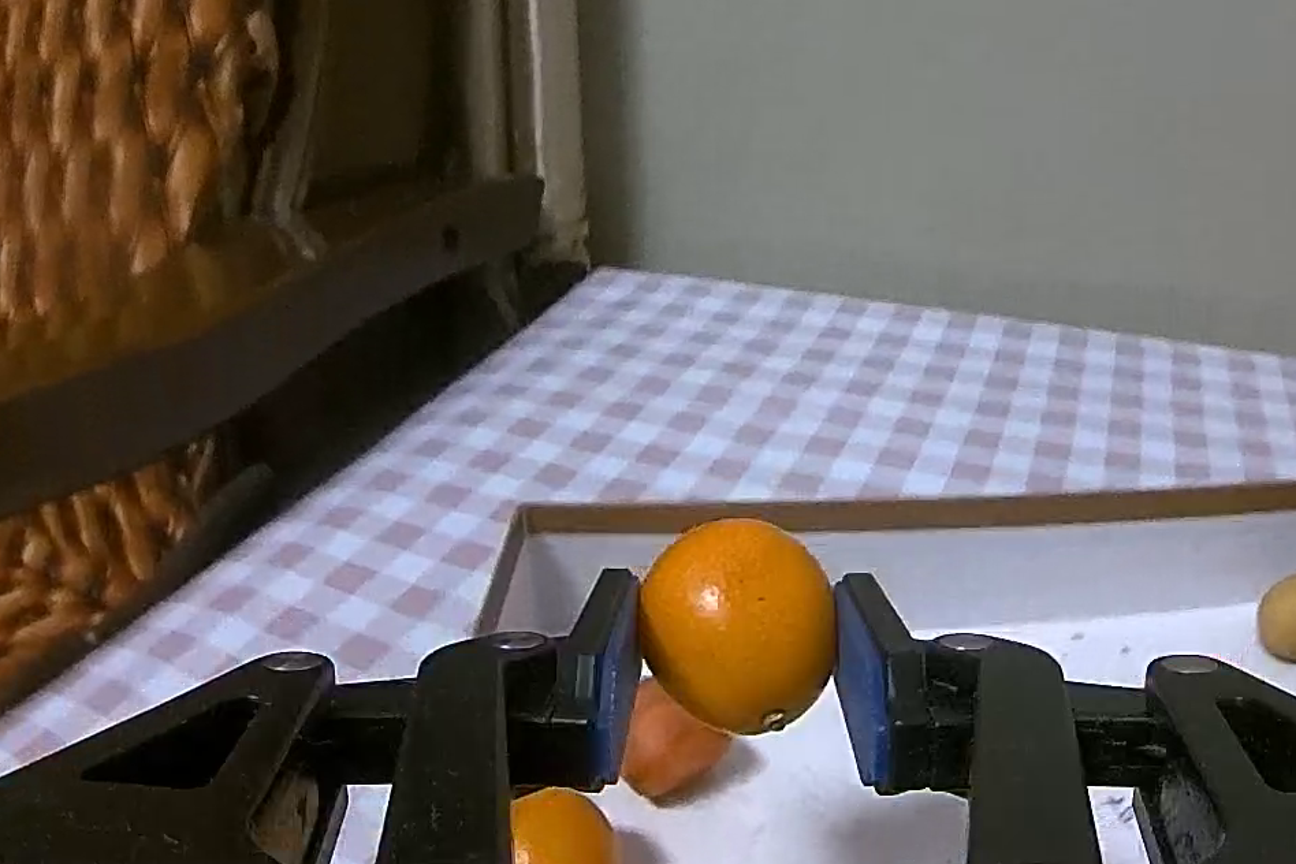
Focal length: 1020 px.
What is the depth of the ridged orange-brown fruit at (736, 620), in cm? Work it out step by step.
True size: about 3.1 cm
Edge pixels: (736, 518), (736, 733)
Size in the image = 733 - 518 = 215 px
Depth = focal length * true size / size in the image = 1020 * 3.1 / 215 = 14.7 cm
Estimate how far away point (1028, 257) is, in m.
0.572
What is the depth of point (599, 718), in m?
0.103
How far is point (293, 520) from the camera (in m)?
0.355
